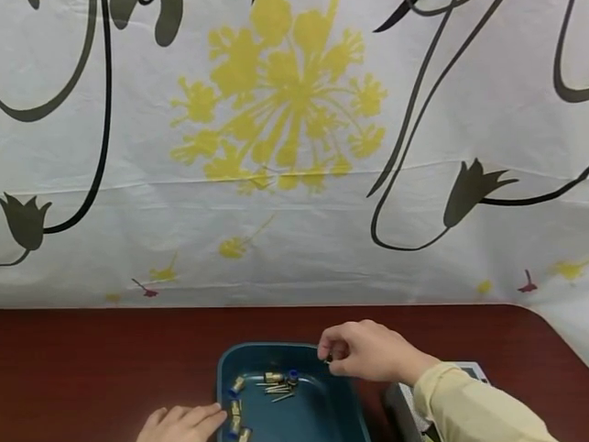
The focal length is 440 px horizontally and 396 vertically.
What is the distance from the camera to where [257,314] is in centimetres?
75.3

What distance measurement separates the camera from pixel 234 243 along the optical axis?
2.039 feet

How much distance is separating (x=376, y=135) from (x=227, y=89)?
0.613 feet

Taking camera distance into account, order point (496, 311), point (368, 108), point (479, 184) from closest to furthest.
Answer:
point (368, 108), point (479, 184), point (496, 311)

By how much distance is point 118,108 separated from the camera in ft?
1.527

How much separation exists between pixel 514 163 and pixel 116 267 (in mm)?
538

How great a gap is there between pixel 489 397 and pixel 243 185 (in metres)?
0.348

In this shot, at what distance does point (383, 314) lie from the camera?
0.818 metres

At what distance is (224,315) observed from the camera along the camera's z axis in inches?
29.50

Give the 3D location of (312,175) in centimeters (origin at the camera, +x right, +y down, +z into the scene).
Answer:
(2.0, -6.2, 57.9)

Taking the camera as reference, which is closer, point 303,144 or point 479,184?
point 303,144

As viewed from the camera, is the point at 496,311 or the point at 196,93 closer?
the point at 196,93

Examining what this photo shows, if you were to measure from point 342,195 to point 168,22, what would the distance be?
0.309m

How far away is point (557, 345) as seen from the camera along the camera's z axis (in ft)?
2.453

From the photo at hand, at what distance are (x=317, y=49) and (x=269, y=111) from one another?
3.17 inches

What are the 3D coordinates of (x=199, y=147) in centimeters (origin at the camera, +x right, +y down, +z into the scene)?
(-11.2, -9.8, 51.6)

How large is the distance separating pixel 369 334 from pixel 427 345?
308mm

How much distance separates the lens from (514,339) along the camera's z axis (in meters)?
0.757

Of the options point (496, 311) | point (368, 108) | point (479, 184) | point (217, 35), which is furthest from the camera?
point (496, 311)

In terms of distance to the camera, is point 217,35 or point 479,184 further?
point 479,184

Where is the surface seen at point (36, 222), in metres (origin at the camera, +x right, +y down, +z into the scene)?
(-0.332, 0.000, 0.515)

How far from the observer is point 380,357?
45.8 cm

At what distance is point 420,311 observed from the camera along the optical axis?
820mm
